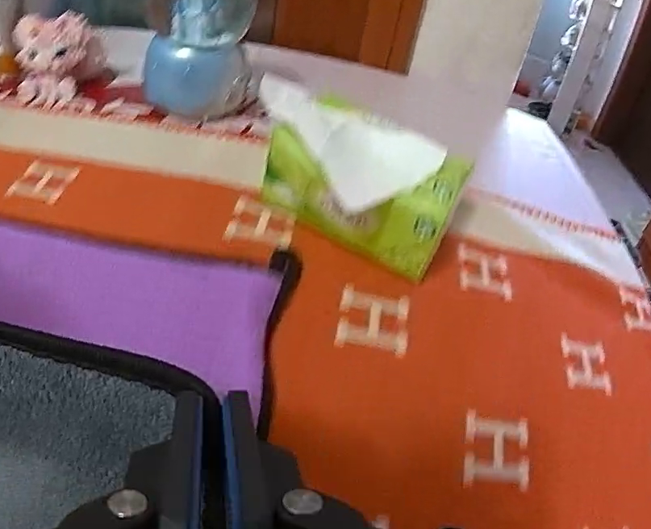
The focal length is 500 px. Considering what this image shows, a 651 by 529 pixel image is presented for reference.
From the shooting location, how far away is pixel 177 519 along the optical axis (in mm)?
72

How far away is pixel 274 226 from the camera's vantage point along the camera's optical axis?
1.154ft

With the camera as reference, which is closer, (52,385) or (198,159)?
(52,385)

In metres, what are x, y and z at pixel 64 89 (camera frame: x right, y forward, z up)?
(-0.253, 0.422, 0.180)

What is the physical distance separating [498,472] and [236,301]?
0.184 meters

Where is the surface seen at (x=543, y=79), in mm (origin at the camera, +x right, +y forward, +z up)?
(1476, 2847, 1172)

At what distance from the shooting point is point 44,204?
31.5 cm

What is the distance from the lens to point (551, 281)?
1.270 feet

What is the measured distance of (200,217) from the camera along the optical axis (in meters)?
0.341

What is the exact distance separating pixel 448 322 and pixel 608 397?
0.465ft

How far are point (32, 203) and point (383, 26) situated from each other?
1.627ft

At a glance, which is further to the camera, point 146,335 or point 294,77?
point 294,77

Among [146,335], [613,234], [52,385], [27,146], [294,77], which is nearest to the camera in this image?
[52,385]

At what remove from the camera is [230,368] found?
25.4 centimetres

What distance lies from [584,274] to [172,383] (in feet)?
1.281

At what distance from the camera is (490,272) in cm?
37.4

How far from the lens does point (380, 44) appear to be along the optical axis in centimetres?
62.2

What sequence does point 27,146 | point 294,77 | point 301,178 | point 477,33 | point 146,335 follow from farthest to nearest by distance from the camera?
point 477,33 → point 294,77 → point 27,146 → point 301,178 → point 146,335

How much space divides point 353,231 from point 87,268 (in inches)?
6.97

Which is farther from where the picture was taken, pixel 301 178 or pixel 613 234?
pixel 613 234

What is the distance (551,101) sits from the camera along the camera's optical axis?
2.729 m

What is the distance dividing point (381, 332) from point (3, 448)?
0.225 meters

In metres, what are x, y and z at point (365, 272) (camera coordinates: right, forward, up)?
(0.027, 0.339, -0.005)
